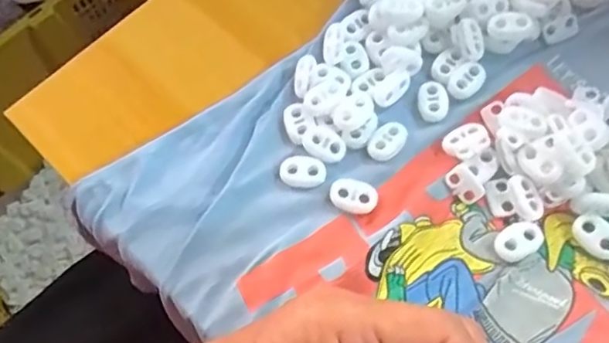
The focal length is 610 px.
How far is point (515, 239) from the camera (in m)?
0.276
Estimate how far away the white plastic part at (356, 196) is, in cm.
29.1
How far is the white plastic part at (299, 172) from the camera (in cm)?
29.9
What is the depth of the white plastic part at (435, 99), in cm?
30.9
